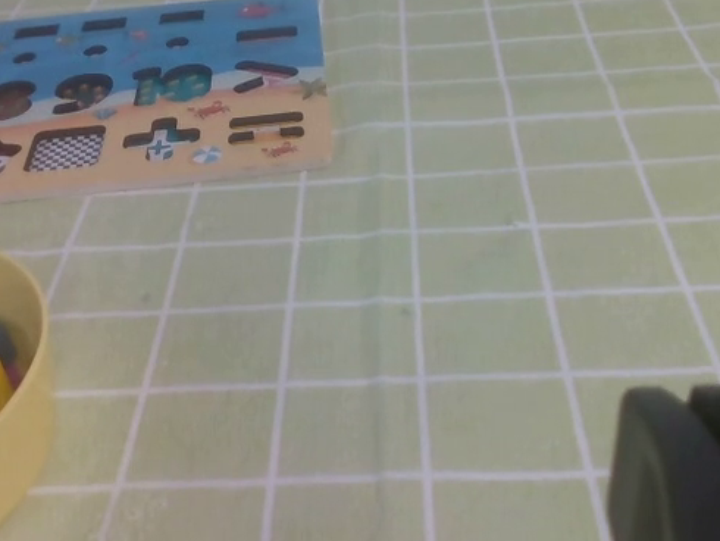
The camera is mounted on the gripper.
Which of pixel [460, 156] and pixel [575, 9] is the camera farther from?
I think pixel [575, 9].

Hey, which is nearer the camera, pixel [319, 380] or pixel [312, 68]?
Pretty sure it's pixel [319, 380].

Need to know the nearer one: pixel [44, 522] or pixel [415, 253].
Pixel [44, 522] sits closer.

